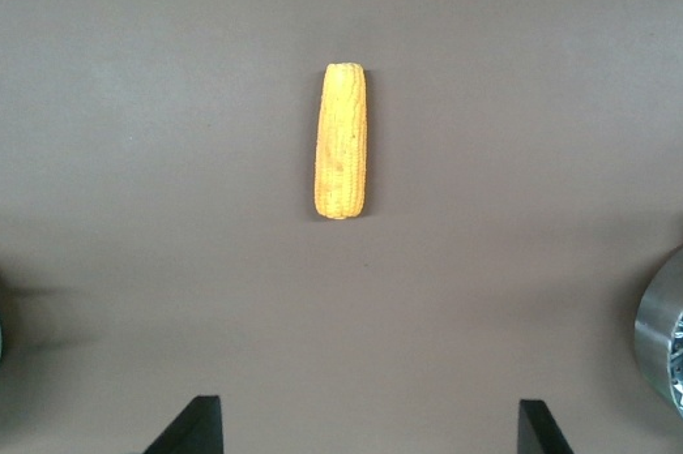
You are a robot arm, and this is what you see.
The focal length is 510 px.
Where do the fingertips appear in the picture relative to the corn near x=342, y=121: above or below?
below

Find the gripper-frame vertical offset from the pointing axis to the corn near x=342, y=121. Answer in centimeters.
12.4 cm up

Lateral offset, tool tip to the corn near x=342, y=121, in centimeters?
5.0 cm to the left

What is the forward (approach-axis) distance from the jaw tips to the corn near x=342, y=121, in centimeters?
34.8 cm

